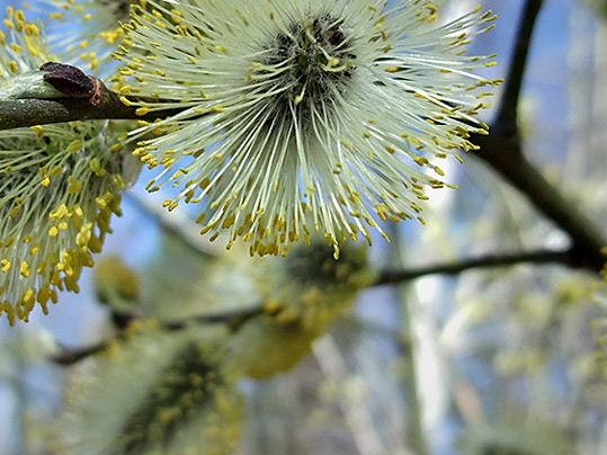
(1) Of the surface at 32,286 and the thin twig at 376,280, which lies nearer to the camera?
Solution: The surface at 32,286.
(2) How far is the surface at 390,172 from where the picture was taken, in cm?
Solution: 7.5 cm.
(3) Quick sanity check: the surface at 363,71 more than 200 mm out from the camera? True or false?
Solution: False.
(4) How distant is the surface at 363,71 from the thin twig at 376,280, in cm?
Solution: 3.4 cm.
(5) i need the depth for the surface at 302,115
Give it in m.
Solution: 0.078 m.
